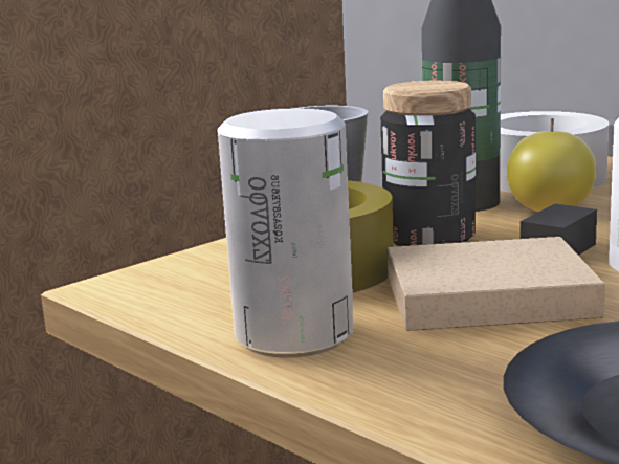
From the lens, the jar at 429,161 is about 0.674 meters away.
The point at 333,1 sits 1.155 meters from the camera.
Relative to the camera, the can at 287,230 sits at a depth of 0.511 meters.
From the viewpoint of this photo, the point at 52,253 is 0.966 meters away.
Straight-line distance, the block at 562,225 to the jar at 429,161: 0.096 meters.
